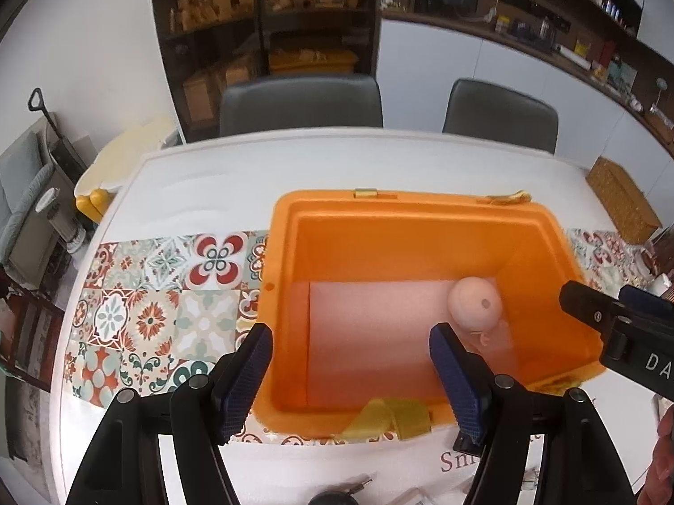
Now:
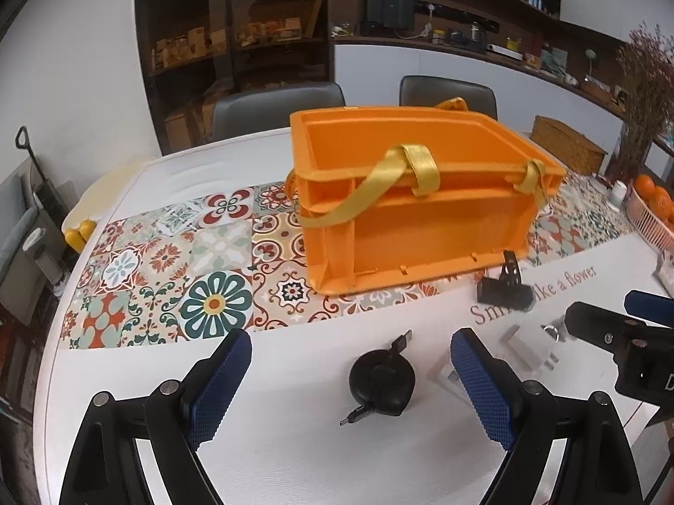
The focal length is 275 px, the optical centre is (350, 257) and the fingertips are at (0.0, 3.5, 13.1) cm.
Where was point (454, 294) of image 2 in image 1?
[432, 436]
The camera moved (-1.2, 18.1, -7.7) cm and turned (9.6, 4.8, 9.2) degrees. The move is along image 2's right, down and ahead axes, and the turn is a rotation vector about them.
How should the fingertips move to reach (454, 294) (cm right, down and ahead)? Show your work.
In image 1: (432, 436)
Lens distortion: too large to triangulate
Depth ≈ 29.5 cm
Right of the camera ≈ 11.7 cm
Down from the camera ≈ 4.3 cm
Offset = (right, down, depth) - fingertips = (11.7, 4.3, 29.5) - (0.0, 3.5, 13.1) = (11.7, 0.8, 16.4) cm
Between the fingers? no
